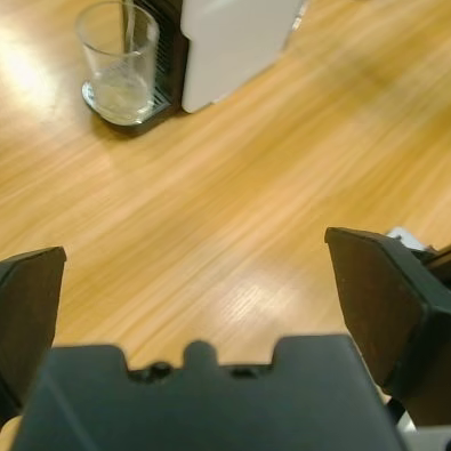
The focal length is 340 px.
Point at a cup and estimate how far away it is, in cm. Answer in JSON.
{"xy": [118, 33], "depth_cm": 34.0}
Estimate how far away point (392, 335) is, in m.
0.083
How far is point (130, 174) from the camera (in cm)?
38.3
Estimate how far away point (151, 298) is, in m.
0.338
